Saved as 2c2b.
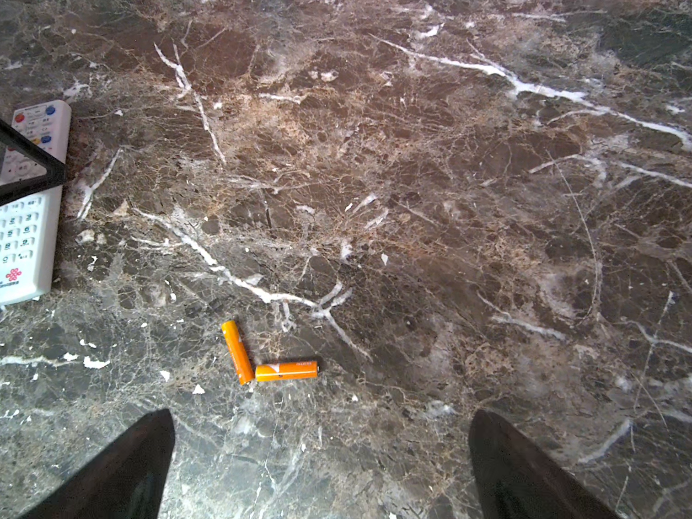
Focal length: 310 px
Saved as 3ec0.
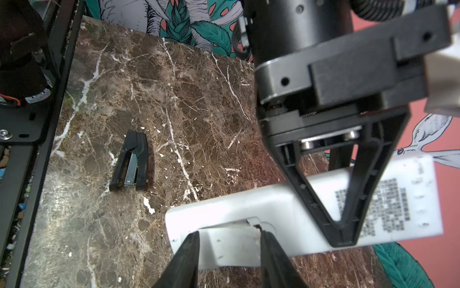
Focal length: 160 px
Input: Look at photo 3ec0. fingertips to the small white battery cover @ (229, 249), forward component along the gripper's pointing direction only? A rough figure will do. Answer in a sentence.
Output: Looking down the gripper's axis, the fingertips are behind the small white battery cover @ (229, 249) by 1 centimetre.
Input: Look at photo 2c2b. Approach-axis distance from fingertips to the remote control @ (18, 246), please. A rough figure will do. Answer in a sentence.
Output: Projected onto the approach axis, the distance from the fingertips to the remote control @ (18, 246) comes to 16 centimetres.
